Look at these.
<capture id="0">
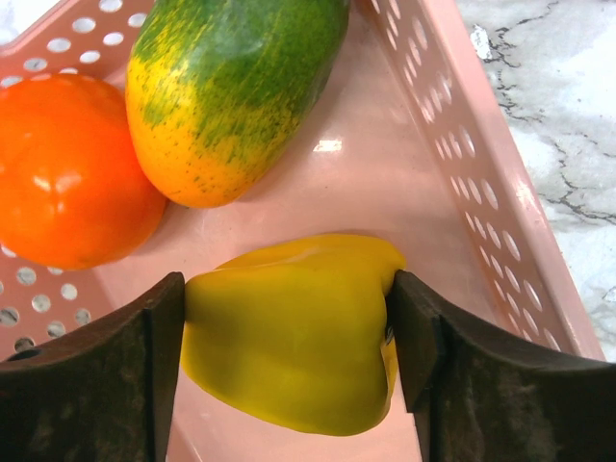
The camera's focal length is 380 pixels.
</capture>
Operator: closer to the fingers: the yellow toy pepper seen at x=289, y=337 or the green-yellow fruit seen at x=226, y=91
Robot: yellow toy pepper
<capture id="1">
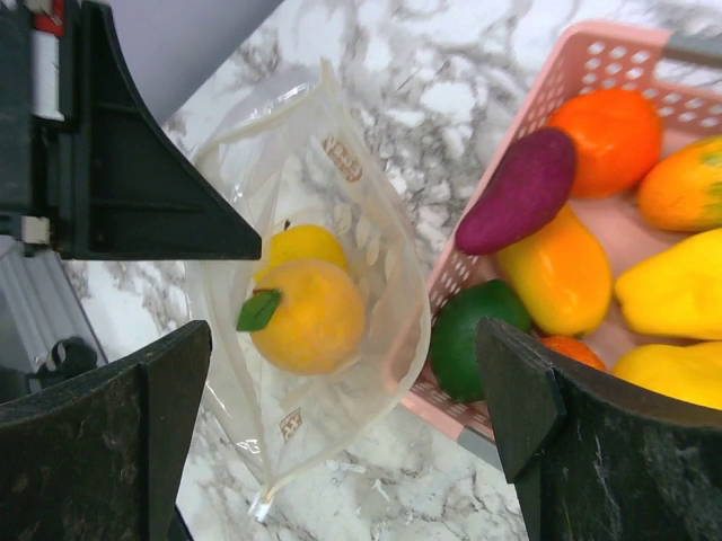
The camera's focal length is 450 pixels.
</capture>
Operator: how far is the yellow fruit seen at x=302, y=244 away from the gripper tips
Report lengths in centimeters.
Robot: 20.8
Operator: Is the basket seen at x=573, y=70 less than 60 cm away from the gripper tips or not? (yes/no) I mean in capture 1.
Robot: yes
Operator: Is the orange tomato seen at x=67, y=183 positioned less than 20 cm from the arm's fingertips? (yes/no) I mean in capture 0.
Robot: yes
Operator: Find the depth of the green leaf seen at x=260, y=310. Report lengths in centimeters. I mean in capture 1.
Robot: 26.3
